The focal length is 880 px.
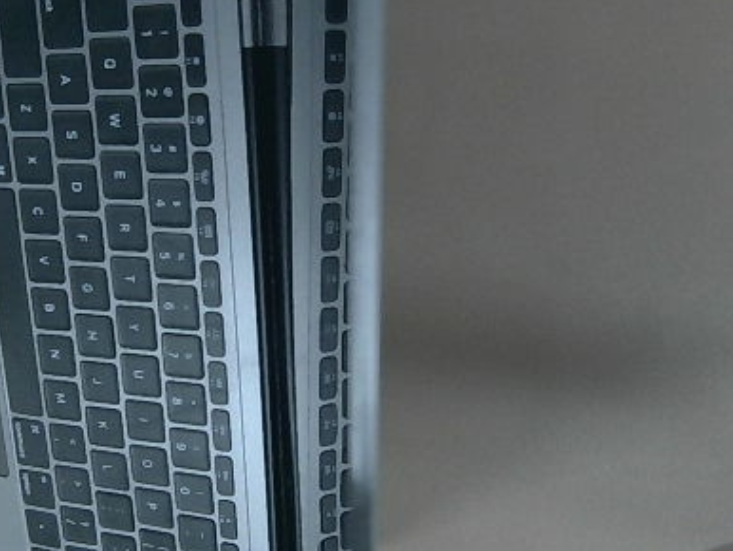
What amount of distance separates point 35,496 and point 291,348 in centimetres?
14.4

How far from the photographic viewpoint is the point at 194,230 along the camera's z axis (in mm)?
315

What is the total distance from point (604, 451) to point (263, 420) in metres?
0.151

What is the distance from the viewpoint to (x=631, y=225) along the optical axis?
1.189 feet

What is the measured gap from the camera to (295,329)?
0.321 metres

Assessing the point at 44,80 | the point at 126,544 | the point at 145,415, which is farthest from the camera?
the point at 126,544

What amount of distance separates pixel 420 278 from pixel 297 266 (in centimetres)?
6.9

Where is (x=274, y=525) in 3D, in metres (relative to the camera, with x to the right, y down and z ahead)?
(-0.037, 0.100, 0.349)

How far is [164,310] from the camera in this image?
0.328 m

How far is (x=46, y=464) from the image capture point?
363 mm

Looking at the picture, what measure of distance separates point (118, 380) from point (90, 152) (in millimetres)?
90

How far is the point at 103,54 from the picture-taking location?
306 mm

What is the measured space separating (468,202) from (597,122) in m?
0.057

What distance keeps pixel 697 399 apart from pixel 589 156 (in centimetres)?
11.4

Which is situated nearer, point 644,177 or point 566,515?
point 644,177

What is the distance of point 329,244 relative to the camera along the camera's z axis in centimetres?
31.5

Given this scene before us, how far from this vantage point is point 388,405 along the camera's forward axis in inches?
14.81

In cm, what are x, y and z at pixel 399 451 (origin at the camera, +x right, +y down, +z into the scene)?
(1.4, 7.6, 38.2)

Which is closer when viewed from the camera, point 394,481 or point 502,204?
point 502,204

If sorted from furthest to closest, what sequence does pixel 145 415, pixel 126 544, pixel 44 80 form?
pixel 126 544, pixel 145 415, pixel 44 80

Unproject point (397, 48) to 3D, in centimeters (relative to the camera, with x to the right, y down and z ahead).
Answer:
(1.1, -8.6, 34.2)

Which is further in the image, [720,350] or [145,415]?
[720,350]

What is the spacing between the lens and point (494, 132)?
35.2 centimetres
